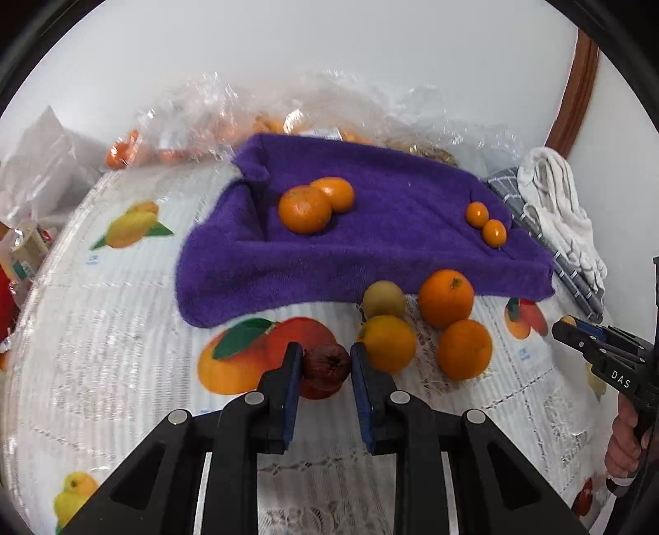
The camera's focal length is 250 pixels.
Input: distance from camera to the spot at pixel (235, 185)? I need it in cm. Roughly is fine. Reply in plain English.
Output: The range from the camera to the spot at pixel (235, 185) is 17 cm.
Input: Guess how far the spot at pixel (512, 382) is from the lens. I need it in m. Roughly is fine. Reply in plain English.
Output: Along the camera's viewing axis, the spot at pixel (512, 382) is 0.15 m out.
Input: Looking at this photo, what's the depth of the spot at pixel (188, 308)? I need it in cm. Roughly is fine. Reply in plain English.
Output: From where the picture was taken, the spot at pixel (188, 308) is about 13 cm away.
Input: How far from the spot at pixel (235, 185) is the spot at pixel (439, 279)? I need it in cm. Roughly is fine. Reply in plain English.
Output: The distance of the spot at pixel (439, 279) from the spot at pixel (235, 185) is about 16 cm.
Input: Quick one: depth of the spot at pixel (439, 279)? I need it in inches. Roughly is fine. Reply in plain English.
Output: The camera sees the spot at pixel (439, 279) at a depth of 6 in.
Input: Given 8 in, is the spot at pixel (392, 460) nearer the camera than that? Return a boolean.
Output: True
